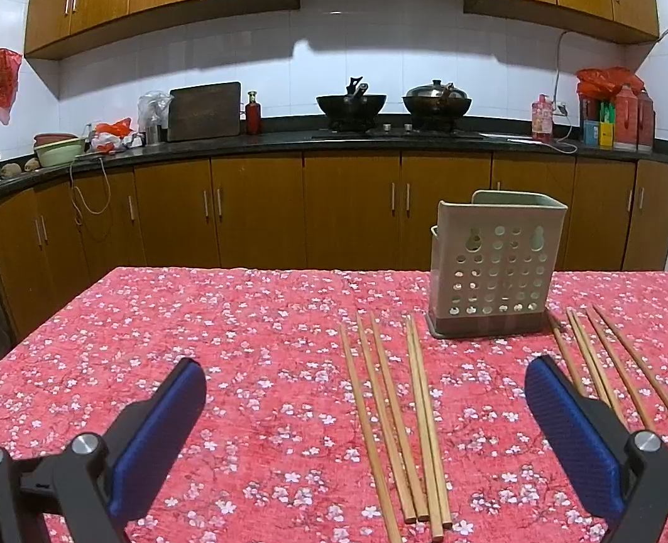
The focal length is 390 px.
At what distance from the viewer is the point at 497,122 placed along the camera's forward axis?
1.880 m

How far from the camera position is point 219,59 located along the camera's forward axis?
182.7 centimetres

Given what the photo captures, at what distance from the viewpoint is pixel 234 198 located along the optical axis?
1520mm

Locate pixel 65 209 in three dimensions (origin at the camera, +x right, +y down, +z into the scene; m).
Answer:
(-1.260, -0.268, 1.463)

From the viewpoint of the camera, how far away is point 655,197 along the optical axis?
142.5 cm

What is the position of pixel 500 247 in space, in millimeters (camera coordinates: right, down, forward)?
(161, -23, 349)

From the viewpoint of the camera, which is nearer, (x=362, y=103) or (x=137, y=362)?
(x=137, y=362)

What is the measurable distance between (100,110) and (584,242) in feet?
9.177

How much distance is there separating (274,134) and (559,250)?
147.8cm

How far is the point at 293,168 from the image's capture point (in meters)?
1.469

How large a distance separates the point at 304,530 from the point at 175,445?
15.0 centimetres

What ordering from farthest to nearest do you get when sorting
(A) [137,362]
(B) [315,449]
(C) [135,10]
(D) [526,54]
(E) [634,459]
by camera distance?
1. (D) [526,54]
2. (C) [135,10]
3. (A) [137,362]
4. (B) [315,449]
5. (E) [634,459]

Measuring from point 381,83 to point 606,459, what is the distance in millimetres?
2068

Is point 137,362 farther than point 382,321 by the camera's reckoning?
No

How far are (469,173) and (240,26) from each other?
1.454m

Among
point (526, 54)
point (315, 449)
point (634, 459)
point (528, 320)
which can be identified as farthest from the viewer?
point (526, 54)

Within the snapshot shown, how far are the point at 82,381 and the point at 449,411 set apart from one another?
34.4 centimetres

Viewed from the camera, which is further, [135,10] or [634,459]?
[135,10]

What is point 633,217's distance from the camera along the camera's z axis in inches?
57.98

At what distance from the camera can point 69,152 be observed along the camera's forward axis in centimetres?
172.9

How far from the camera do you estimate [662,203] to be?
1.432 metres

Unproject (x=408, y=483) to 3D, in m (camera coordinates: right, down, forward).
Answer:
(0.046, 0.141, 0.225)

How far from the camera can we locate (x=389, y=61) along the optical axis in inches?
70.94
